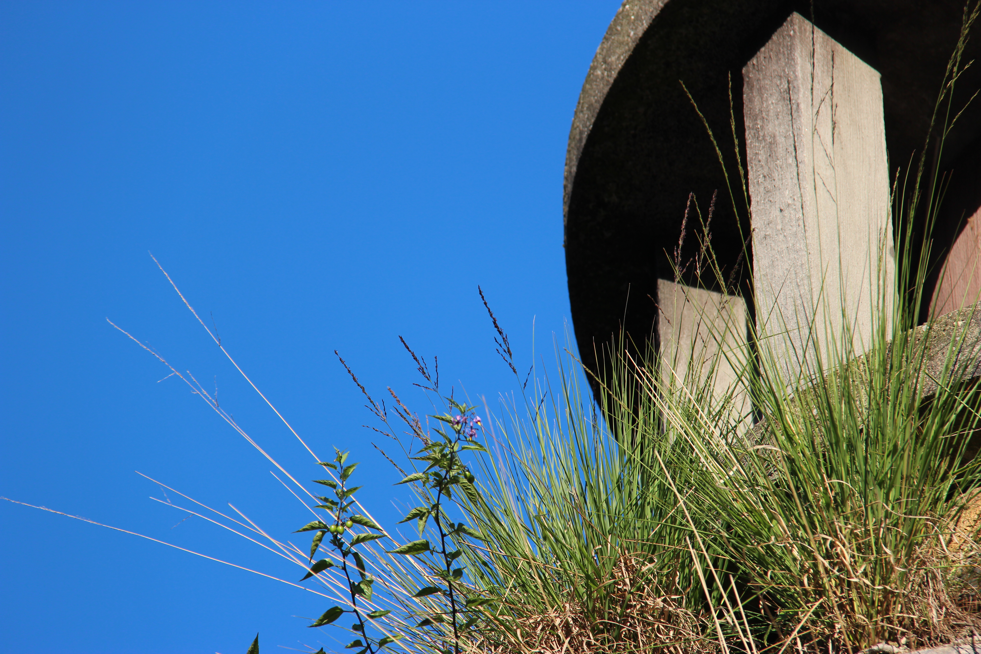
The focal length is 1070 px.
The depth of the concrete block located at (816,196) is 112.5 centimeters.
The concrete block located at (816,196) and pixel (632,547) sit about 42.2 centimeters from each other.
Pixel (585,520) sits 99.7 centimeters from the camera.
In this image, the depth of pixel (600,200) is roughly 159.6 centimeters.
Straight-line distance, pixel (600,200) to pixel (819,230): 50.9 centimeters.
